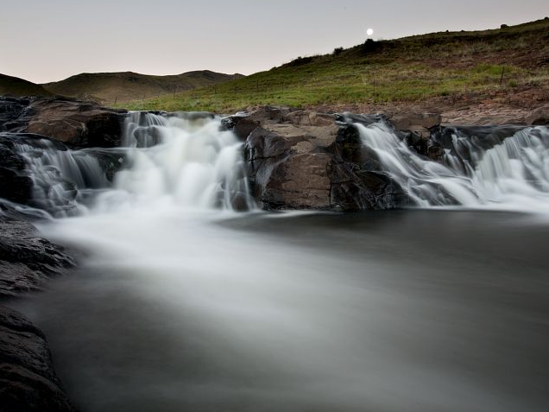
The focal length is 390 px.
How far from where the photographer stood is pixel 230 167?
1100 centimetres

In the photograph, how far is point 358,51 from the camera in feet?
166

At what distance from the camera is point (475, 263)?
18.7 feet

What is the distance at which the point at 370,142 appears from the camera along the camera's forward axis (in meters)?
11.2

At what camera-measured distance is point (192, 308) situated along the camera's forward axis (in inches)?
165

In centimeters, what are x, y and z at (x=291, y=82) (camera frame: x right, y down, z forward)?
(188, -1313, 4104)

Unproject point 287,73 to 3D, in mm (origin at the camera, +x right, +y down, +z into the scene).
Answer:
(1780, -16460, 48109)

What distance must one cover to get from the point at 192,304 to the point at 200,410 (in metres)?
1.89

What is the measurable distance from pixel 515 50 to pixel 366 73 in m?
16.5

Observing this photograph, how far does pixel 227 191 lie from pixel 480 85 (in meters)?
20.5

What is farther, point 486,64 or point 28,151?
point 486,64

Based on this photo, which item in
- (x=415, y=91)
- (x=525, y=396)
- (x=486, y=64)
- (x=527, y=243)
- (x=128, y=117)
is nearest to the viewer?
(x=525, y=396)

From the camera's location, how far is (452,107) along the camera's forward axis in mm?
18942

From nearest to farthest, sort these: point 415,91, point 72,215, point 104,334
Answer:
1. point 104,334
2. point 72,215
3. point 415,91

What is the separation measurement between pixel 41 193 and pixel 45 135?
3002mm

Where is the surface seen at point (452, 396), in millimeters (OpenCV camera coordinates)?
(1208, 1287, 2566)

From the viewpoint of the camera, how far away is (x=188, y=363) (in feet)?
9.99

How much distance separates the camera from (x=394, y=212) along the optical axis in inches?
374

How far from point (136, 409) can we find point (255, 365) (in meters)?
0.88

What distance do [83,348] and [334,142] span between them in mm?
8049

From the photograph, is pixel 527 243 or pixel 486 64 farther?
pixel 486 64

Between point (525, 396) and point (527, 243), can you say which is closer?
point (525, 396)

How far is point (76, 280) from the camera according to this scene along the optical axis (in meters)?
4.83
